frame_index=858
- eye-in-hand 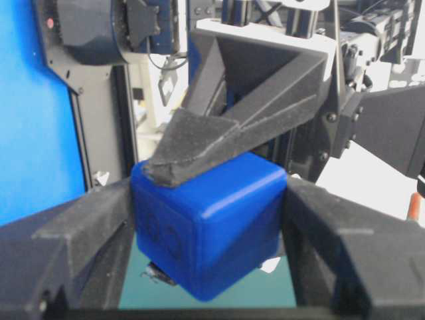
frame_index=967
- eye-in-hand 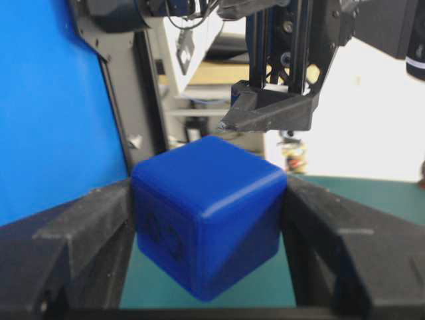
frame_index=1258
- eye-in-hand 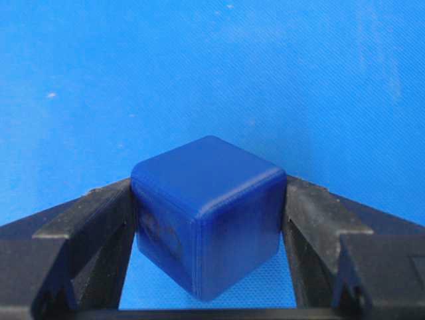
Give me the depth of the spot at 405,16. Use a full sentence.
The spot at 405,16 lies at roughly 207 mm from the camera.

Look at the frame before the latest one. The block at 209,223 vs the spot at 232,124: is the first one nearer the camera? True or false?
True

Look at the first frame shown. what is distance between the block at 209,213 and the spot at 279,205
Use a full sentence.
The Euclidean distance from the block at 209,213 to the spot at 279,205 measures 31 mm.

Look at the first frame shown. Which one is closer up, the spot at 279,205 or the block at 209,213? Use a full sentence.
Looking at the spot at 279,205 and the block at 209,213, the camera sits closer to the block at 209,213.

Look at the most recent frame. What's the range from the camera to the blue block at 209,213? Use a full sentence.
The z-distance from the camera to the blue block at 209,213 is 124 mm.

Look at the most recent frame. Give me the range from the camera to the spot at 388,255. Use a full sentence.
From the look of it, the spot at 388,255 is 82 mm from the camera.

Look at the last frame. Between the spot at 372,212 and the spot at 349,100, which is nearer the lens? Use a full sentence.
From the camera's viewpoint, the closer of the spot at 349,100 and the spot at 372,212 is the spot at 372,212.

